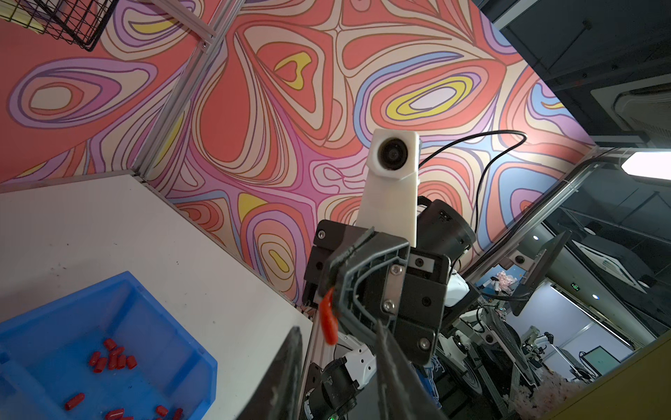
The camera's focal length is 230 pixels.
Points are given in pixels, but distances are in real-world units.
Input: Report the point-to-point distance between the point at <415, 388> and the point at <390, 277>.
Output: 8.7 cm
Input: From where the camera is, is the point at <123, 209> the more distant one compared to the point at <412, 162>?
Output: Yes
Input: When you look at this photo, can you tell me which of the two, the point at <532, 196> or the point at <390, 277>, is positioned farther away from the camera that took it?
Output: The point at <532, 196>
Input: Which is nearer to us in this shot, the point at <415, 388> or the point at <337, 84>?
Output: The point at <415, 388>
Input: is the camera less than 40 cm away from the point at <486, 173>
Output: No
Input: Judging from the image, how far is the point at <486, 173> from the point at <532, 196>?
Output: 15.4 cm
